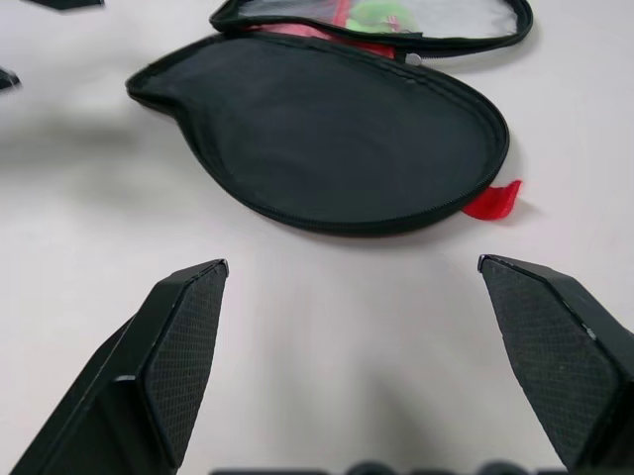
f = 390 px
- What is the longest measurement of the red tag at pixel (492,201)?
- That's around 3 cm.
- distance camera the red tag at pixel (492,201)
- It's 21 cm away.
